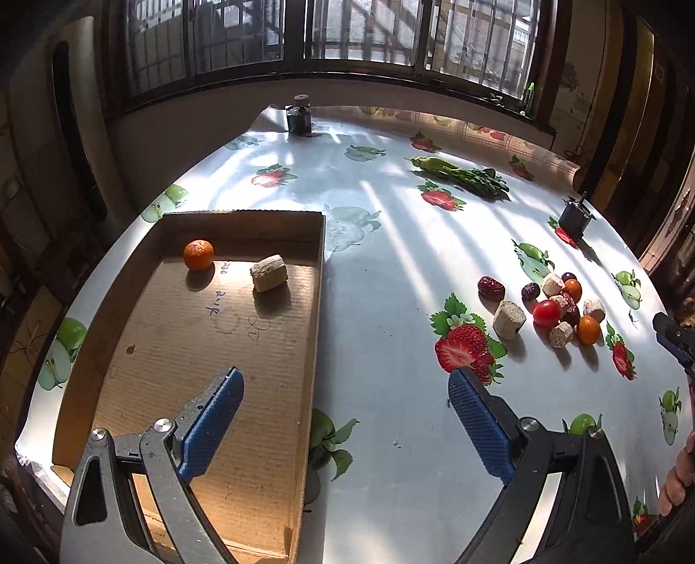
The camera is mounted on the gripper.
Question: Answer this for the image: the surface at <367, 263> closer to the camera than the surface at <195, 462>?
Answer: Nope.

Question: Let me check the distance from the surface at <181, 119> to the surface at <367, 263>. Answer in centimeters. Just the number.
Answer: 156.3

Question: How much distance separates the camera from the cardboard tray seen at <130, 269>? Answer in centimeters. Just the number.
Answer: 21.4

Question: As seen in the photo, which lies farther from the camera: the surface at <296, 418> or the surface at <181, 119>?
Answer: surface at <181, 119>

Question: Please determine how far apart the beige chunk seen at <268, 272> and the surface at <296, 418> are. Answer in centimeters. Just the number.
Answer: 12.1

Question: Which is closest to the camera between the surface at <273, 385> and the beige chunk seen at <268, 272>?
Answer: surface at <273, 385>

Question: Tell me the distance from the viewpoint to the surface at <443, 488>. Answer in centimeters. Just the number.
Answer: 14.0

